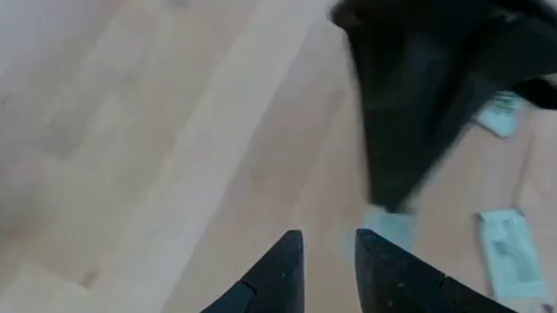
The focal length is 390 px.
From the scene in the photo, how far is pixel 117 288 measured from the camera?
23.9 cm

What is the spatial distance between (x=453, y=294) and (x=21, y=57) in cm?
33.4

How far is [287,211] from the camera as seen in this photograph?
259mm

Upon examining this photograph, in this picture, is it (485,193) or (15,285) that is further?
(485,193)

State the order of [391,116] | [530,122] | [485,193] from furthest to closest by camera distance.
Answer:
[530,122], [485,193], [391,116]

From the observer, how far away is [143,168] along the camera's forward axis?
0.876 feet

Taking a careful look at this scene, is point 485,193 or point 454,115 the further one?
point 485,193

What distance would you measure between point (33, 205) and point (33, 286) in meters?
0.052

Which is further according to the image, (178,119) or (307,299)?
(178,119)

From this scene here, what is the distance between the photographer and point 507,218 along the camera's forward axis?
10.19 inches

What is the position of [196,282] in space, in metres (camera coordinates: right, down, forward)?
(-0.052, 0.080, 0.242)

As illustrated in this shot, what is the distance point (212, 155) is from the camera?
0.271 m

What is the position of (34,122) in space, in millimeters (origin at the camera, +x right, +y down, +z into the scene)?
(-172, -24, 277)

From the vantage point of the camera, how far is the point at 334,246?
0.825 ft

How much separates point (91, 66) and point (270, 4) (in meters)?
0.147

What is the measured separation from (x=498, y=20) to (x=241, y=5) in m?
0.230

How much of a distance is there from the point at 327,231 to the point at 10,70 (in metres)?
0.260

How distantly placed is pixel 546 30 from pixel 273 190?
180 mm

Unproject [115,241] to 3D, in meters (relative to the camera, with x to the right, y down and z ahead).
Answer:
(-0.106, 0.055, 0.249)

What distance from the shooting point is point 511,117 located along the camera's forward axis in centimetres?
28.5

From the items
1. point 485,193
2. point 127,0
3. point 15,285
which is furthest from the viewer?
point 127,0

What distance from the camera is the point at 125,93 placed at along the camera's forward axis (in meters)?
0.287

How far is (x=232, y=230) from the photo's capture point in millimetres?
254
